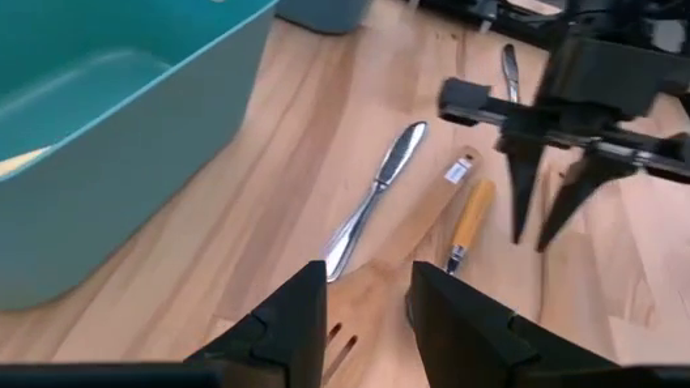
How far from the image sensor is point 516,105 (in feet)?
0.970

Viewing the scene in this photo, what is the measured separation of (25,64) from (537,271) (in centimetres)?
42.7

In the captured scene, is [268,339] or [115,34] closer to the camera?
[268,339]

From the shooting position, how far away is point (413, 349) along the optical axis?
0.873ft

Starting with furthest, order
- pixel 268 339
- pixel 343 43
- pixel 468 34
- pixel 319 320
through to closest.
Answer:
pixel 468 34, pixel 343 43, pixel 319 320, pixel 268 339

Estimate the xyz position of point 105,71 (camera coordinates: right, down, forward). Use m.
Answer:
(-0.207, -0.106, 0.361)

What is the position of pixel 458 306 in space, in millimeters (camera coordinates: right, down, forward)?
(21, 21, 78)

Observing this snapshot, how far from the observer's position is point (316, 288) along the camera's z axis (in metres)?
0.088

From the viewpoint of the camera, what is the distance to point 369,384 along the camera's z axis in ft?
0.802

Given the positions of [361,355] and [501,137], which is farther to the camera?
[501,137]

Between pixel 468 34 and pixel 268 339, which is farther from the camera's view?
pixel 468 34

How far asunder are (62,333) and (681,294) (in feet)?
1.513

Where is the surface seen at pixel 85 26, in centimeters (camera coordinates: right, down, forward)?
(-21.4, -13.8, 34.5)

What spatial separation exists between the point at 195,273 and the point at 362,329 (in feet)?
0.364

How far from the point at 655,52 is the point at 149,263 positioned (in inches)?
11.95

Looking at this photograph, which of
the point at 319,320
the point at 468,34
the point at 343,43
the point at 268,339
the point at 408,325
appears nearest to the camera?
the point at 268,339

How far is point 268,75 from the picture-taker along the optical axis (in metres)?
0.422

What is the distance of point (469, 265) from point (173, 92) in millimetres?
238

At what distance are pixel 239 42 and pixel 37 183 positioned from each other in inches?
5.53

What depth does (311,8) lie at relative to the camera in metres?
0.471

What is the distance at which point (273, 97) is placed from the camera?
1.315 feet

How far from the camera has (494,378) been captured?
0.062 meters

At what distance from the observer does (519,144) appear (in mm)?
286
